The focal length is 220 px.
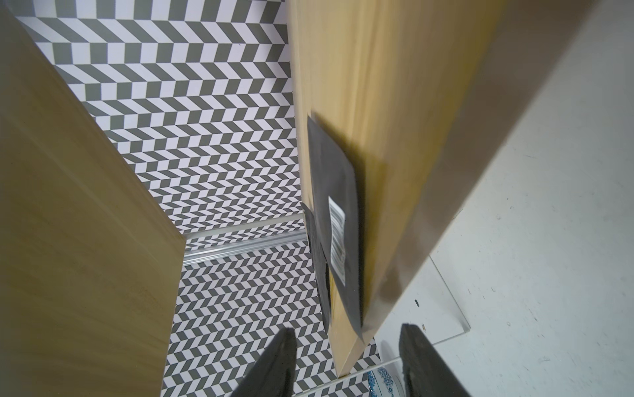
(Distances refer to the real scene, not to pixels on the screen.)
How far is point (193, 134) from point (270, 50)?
21.2 centimetres

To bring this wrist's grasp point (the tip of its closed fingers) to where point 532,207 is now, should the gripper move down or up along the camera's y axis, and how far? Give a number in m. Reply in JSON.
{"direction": "up", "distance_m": 0.050}

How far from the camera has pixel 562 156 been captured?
15.1 cm

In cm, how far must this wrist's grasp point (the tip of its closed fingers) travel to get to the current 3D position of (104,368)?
18.6

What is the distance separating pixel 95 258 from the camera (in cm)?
16.9

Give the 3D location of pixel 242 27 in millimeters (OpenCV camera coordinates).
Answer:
(-122, -234, 312)

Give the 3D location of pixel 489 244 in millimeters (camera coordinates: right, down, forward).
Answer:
(155, 35, 214)

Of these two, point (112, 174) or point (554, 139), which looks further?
point (112, 174)

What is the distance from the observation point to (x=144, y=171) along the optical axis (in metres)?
0.464

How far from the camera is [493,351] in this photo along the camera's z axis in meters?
0.226

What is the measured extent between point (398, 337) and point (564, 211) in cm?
36.3

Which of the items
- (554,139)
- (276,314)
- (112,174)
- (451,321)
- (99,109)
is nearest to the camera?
(554,139)

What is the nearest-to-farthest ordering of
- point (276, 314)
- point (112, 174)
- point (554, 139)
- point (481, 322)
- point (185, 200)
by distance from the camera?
point (554, 139) < point (112, 174) < point (481, 322) < point (185, 200) < point (276, 314)

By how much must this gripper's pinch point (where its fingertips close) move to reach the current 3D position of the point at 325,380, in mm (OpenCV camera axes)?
(-9, 388, 501)

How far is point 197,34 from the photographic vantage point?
1.002 feet

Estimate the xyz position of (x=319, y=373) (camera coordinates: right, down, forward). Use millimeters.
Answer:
(-27, 425, 602)

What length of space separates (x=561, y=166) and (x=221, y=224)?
0.741 meters

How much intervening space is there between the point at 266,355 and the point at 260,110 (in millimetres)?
420

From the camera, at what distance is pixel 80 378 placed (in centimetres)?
14.4

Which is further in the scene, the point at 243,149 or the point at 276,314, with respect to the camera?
the point at 276,314

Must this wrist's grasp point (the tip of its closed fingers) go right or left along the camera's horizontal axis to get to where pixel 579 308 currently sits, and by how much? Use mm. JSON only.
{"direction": "right", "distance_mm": 174}

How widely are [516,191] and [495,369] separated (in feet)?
0.571

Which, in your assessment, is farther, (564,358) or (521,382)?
(521,382)

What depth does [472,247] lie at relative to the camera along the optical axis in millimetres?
233

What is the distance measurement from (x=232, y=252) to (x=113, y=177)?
0.584 meters

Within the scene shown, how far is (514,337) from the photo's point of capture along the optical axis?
0.203m

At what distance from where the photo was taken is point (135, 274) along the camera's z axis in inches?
8.07
